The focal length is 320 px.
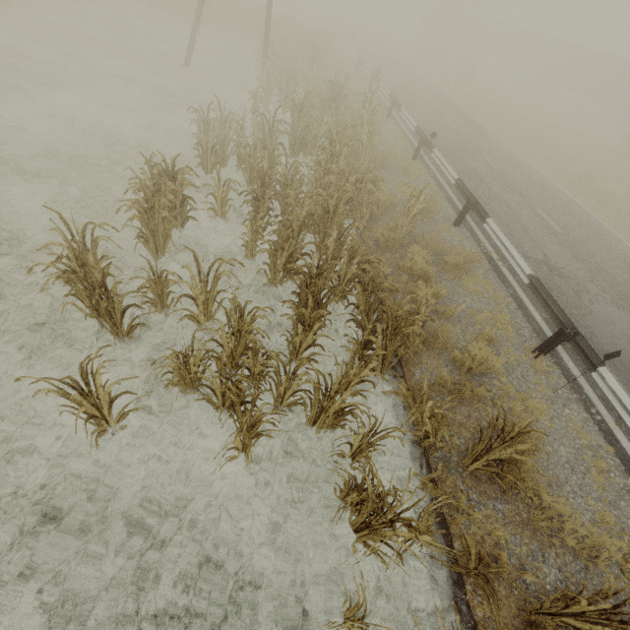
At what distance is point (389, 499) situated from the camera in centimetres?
466

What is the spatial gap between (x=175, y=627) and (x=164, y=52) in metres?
23.0

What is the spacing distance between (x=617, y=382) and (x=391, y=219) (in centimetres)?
641

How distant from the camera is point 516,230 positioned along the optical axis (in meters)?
10.3

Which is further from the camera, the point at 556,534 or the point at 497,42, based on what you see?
the point at 497,42

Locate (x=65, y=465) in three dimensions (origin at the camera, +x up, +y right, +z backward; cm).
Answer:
(-195, -325, -410)

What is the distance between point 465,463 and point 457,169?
12352 mm

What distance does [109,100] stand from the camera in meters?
11.5

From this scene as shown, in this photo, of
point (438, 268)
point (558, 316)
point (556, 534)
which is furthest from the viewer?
point (438, 268)

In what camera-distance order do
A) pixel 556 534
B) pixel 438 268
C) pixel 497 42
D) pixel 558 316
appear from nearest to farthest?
pixel 556 534, pixel 558 316, pixel 438 268, pixel 497 42

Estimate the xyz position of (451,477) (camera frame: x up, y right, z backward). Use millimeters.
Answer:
(-2428, 2032, -4695)

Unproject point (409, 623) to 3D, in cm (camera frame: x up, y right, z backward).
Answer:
(-373, 115, -380)

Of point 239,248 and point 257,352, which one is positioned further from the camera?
point 239,248

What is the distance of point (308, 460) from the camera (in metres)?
4.80

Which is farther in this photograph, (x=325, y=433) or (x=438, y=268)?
(x=438, y=268)

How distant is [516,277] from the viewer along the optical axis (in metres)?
8.50

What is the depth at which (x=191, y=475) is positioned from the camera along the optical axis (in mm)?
4336

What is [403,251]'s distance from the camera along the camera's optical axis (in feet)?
27.6

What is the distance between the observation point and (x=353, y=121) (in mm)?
10641

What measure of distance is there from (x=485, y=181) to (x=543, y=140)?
14.0 metres

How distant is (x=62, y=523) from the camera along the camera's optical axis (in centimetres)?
373
